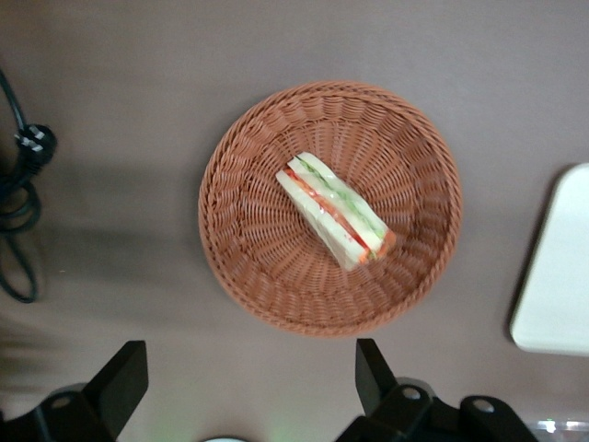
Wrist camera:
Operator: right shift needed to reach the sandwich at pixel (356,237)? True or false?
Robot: True
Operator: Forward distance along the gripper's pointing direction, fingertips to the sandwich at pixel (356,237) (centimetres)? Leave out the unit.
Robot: 17.2
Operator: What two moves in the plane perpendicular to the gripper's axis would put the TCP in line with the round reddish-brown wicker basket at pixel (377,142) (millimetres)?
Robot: right: 107, up: 106
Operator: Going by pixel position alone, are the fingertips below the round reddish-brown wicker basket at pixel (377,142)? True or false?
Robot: True
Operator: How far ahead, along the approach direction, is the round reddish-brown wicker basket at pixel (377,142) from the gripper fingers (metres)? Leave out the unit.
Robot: 0.271
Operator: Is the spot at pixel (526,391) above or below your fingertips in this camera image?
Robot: Below
